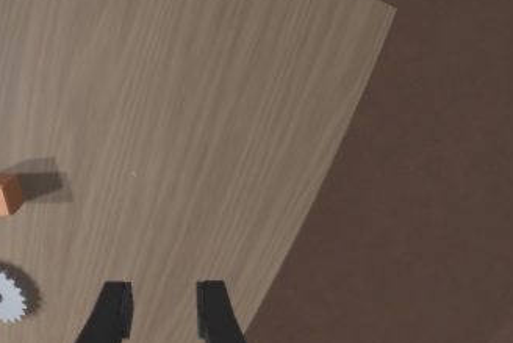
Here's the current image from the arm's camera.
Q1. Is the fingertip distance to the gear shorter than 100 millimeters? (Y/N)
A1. N

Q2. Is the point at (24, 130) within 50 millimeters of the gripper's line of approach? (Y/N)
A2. N

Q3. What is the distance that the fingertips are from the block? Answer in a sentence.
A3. From the fingertips, the distance to the block comes to 149 millimeters.

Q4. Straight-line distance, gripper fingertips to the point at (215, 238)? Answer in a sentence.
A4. Distance from the claw tips to the point at (215, 238) is estimated at 115 millimeters.

